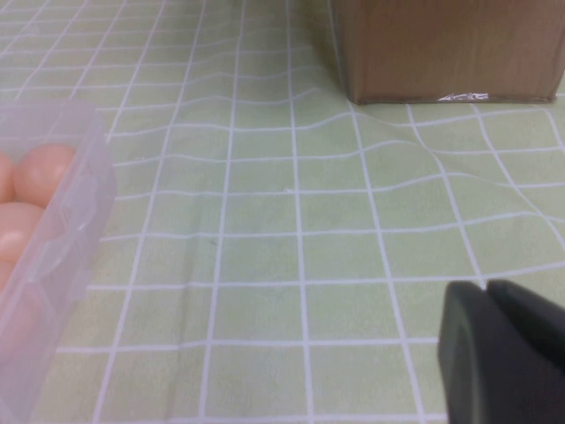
**Tell me how far into the scene the spot at pixel (259, 64) sits, measured from the camera. Answer in a sentence.**
From the viewpoint of this photo, the spot at pixel (259, 64) is 18.8 in away.

**Range to the spot at pixel (419, 236)? Answer in a sentence.**
In this image, the depth of the spot at pixel (419, 236) is roughly 12.0 in.

**Which one is more in the foreground, the spot at pixel (252, 232) or the spot at pixel (403, 24)? Answer in a sentence.**
In this photo, of the spot at pixel (252, 232) and the spot at pixel (403, 24), the one closer to the camera is the spot at pixel (252, 232).

**In terms of depth, which comes first from the camera: the spot at pixel (49, 23) or the spot at pixel (414, 199)? Answer in a sentence.**
Looking at the spot at pixel (49, 23) and the spot at pixel (414, 199), what sits nearer the lens is the spot at pixel (414, 199).

**What's the distance between the spot at pixel (49, 23) and the spot at pixel (70, 265)? Answer in a sentence.**
The actual distance between the spot at pixel (49, 23) and the spot at pixel (70, 265) is close to 16.5 in.

**What distance separates the spot at pixel (70, 265) from the camera? Answer in a sentence.**
The spot at pixel (70, 265) lies at roughly 11.1 in from the camera.

